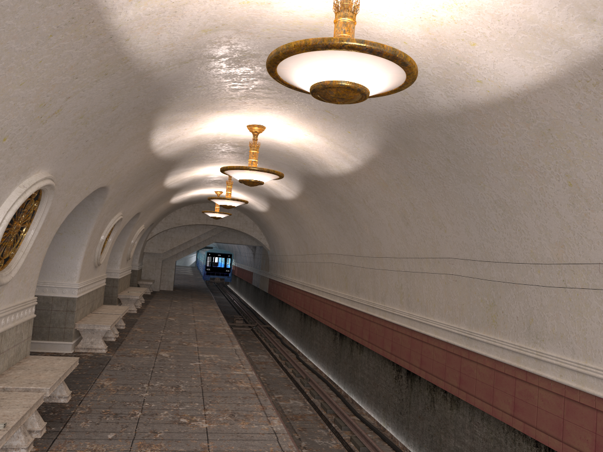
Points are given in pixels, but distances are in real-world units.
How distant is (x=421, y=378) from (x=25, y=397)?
5.79 meters

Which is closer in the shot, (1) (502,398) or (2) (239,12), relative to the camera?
(2) (239,12)

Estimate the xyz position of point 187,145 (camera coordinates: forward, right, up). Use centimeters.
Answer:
(904, -197, 139)

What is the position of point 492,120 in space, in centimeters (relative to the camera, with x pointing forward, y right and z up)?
(488, 179, 99)

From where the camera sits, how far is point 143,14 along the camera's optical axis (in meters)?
3.68

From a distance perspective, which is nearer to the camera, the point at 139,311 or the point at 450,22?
the point at 450,22

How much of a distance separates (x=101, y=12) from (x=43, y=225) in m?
3.56

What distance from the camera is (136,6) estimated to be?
3.53 m

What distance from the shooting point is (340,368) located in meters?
12.5

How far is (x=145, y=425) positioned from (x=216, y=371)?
2.91 metres

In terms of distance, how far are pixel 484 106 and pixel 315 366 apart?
11039 mm

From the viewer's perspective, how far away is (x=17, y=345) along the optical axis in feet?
20.1

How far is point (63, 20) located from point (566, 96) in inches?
141

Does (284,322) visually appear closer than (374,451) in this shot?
No

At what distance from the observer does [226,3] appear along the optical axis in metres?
3.95

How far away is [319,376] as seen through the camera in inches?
524

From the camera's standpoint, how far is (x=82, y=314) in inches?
391

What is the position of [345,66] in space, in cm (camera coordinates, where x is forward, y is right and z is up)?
(318, 27, 97)

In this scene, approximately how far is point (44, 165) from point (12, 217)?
24.4 inches

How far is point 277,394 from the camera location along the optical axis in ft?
39.2

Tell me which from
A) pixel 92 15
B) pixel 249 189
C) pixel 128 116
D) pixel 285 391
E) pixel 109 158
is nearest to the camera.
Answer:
pixel 92 15

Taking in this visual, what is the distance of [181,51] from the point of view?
15.3 feet

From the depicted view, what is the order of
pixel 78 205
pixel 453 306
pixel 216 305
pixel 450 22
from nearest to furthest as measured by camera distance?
pixel 450 22, pixel 453 306, pixel 78 205, pixel 216 305
